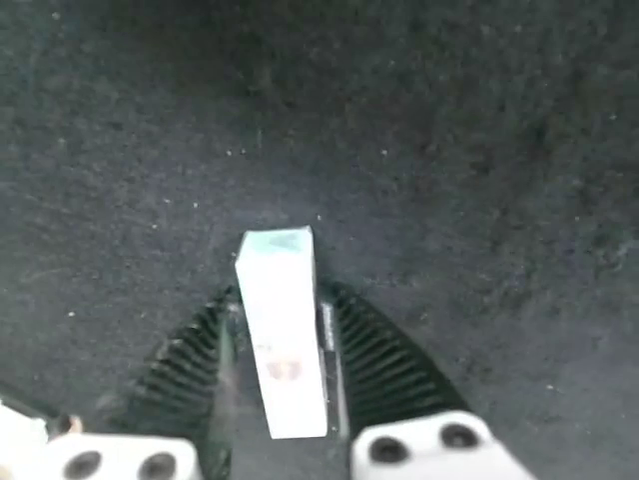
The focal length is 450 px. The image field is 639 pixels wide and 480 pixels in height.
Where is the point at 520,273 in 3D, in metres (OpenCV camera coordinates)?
(0.048, 0.008, 0.113)

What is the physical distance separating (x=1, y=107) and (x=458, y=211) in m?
0.107

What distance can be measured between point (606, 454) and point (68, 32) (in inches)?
7.32

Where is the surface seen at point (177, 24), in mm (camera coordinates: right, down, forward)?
(-31, -44, 91)

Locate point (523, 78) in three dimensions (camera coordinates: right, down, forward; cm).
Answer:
(4.0, -3.3, 9.3)

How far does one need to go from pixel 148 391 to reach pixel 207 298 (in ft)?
0.109

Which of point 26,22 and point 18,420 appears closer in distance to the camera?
point 26,22

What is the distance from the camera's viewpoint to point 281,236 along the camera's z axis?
0.360 feet

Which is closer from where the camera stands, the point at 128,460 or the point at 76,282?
the point at 128,460

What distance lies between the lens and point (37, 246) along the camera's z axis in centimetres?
11.7

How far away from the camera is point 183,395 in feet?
0.302

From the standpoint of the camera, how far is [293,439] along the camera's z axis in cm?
14.7

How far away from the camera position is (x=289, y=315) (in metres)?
0.107

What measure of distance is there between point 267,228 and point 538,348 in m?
0.081

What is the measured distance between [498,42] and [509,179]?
30mm

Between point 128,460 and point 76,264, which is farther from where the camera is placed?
point 76,264

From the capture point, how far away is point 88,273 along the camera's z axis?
0.120 metres

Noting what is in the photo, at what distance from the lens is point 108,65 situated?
9.6 centimetres

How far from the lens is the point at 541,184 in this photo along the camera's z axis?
0.336 ft

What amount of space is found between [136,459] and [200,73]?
74 mm

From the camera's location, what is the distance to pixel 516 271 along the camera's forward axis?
11.3 centimetres
